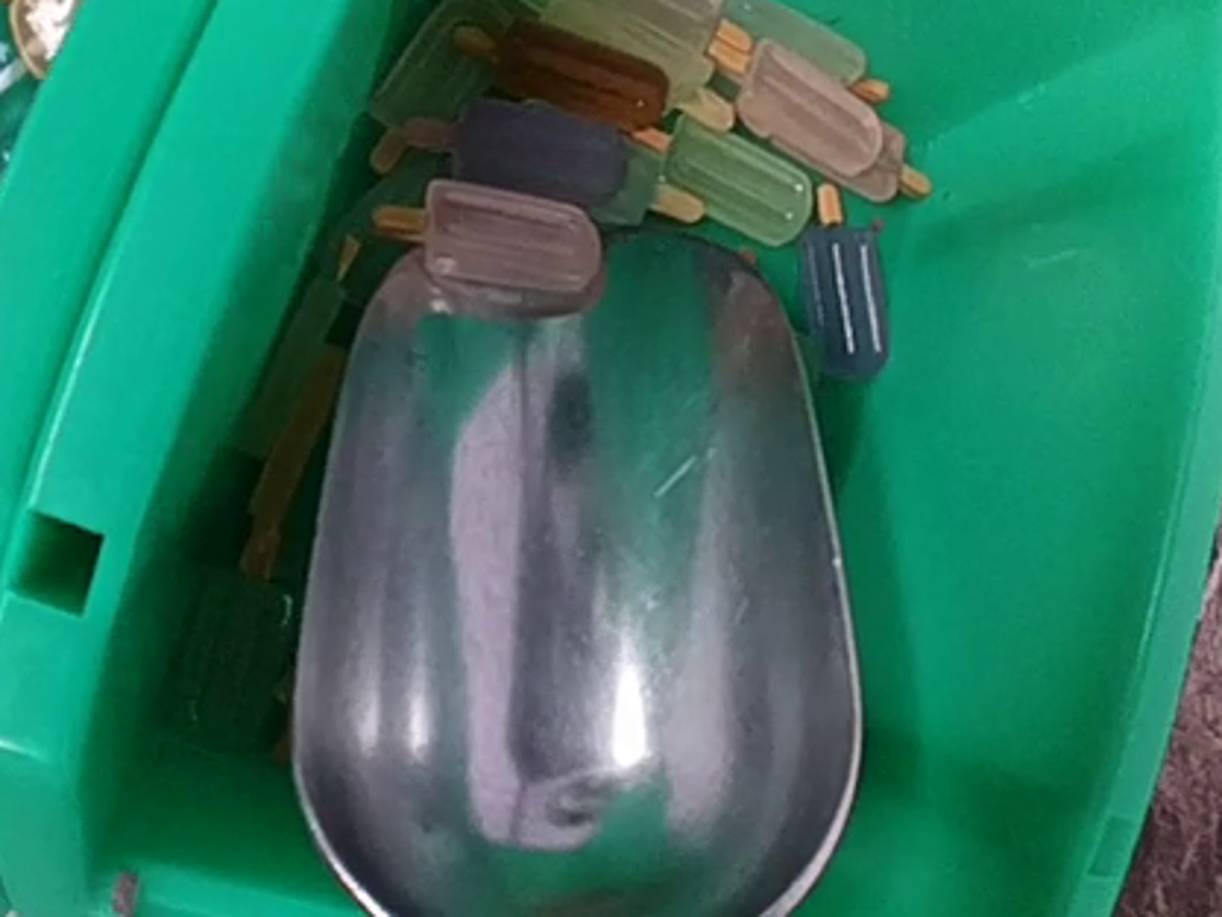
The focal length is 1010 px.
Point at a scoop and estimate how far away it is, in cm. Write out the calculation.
Position in the image: (575, 713)
Edges: (296, 772), (856, 692)
Apparent span = sqrt((856 - 296)^2 + (772 - 692)^2) = 566 px
Physical span: about 5.8 cm
Distance = focal length * physical span / apparent span = 1010 * 5.8 / 566 = 10.3 cm
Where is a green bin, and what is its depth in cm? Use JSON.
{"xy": [1071, 39], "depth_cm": 12.4}
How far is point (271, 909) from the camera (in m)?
0.111
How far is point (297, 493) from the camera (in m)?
0.148
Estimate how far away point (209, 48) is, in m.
0.070
